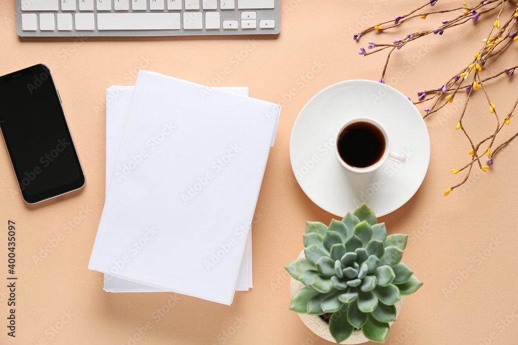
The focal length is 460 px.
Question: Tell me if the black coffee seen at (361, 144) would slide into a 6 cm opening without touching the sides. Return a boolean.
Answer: True

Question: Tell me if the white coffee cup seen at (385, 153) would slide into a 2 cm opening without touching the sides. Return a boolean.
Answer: False

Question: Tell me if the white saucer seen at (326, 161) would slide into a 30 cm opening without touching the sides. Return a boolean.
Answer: True

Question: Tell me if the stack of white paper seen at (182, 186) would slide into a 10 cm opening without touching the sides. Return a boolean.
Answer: False

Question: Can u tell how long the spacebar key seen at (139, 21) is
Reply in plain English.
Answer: About 9.0 cm.

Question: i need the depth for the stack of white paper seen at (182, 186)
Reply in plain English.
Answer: The depth is 47.2 cm.

